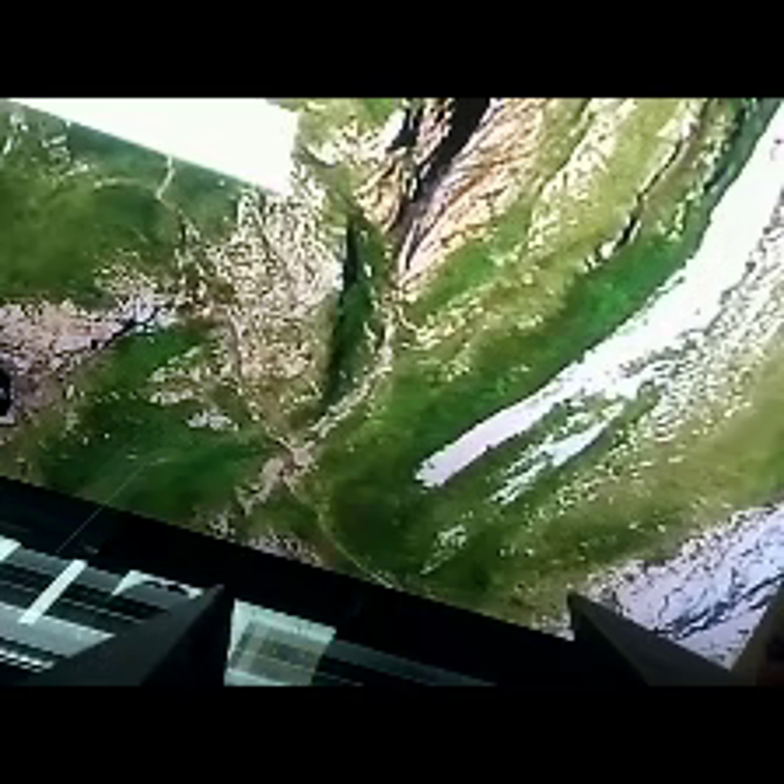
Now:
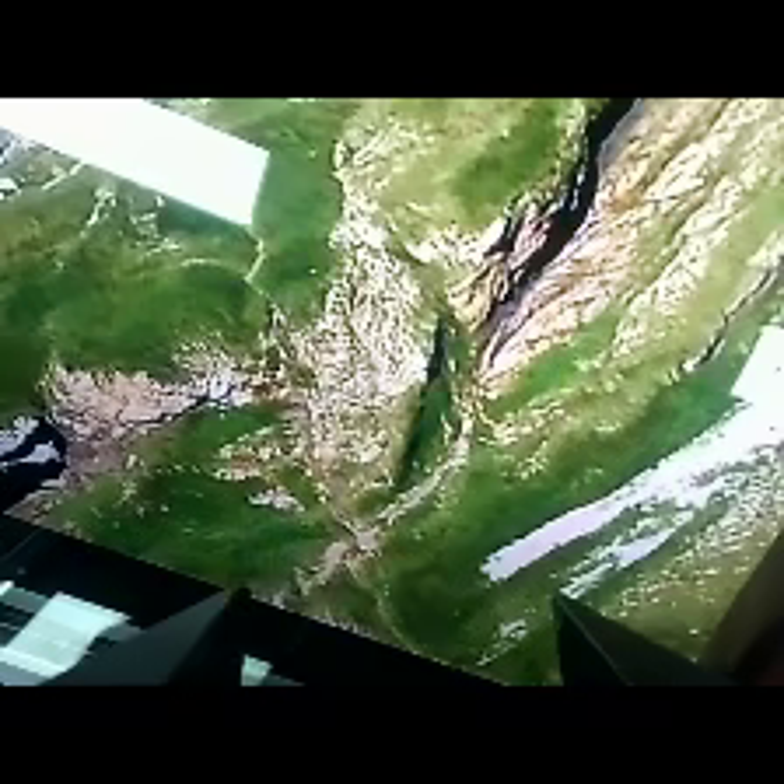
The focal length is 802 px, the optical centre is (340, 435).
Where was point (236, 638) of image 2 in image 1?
on the gripper
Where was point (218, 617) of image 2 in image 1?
on the gripper
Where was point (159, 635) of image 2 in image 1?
on the gripper
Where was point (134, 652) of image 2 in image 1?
on the gripper
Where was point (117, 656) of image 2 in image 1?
on the gripper
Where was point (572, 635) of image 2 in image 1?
on the gripper
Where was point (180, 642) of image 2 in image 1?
on the gripper
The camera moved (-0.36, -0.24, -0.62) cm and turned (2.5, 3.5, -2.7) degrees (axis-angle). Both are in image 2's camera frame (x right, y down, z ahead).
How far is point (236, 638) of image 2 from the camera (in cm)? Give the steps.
In image 1: it moves with the camera, so can't triangulate
Estimated depth ≈ 15.5 cm
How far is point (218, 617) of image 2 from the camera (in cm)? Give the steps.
In image 1: it moves with the camera, so can't triangulate
Estimated depth ≈ 14.4 cm
